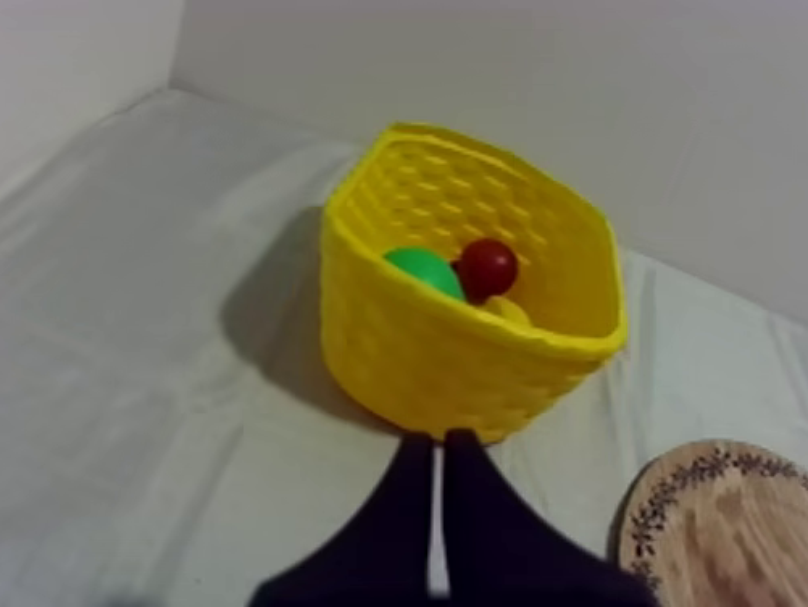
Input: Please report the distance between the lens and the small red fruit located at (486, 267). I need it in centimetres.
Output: The small red fruit located at (486, 267) sits about 46.9cm away.
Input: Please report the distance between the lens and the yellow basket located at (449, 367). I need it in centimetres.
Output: The yellow basket located at (449, 367) sits about 32.7cm away.
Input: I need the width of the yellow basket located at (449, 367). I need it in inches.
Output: roughly 6.5in
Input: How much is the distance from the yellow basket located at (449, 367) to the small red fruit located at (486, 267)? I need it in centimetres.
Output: The distance is about 15.8cm.
